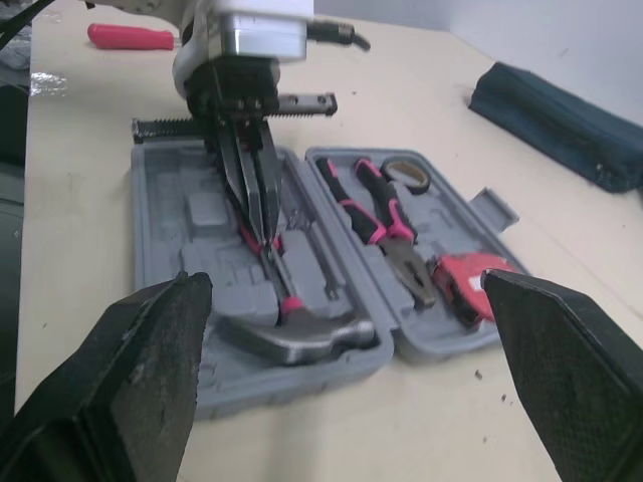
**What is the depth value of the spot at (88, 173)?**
26.9 centimetres

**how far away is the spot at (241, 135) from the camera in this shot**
23.8 centimetres

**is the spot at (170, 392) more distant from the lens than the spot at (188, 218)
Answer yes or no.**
no

